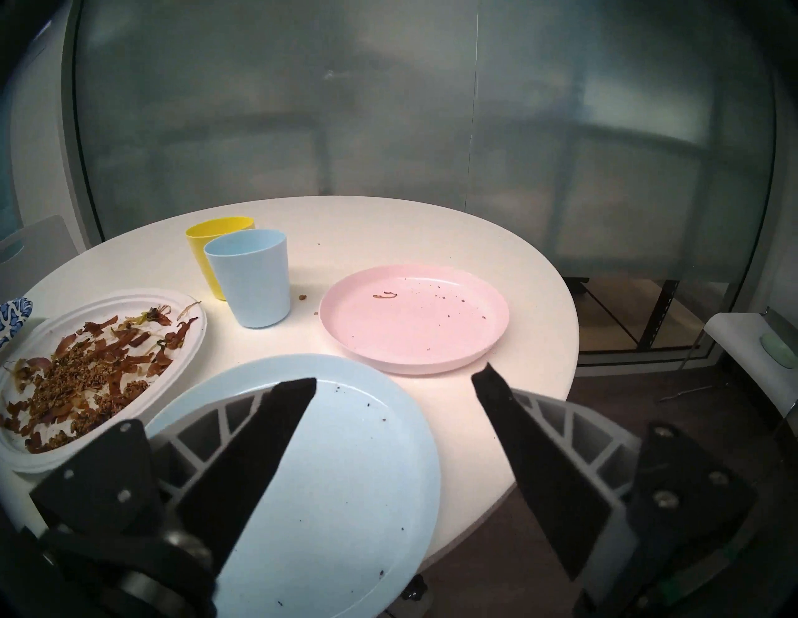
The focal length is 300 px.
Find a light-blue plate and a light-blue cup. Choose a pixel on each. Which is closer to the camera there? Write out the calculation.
Light-blue plate: at (336, 537), depth: about 13.9 cm
Light-blue cup: at (247, 260), depth: about 25.1 cm
Comparison: 13.9 < 25.1
Closer: light-blue plate
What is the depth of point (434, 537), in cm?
14.2
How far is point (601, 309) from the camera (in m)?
1.594
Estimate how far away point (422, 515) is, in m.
0.145
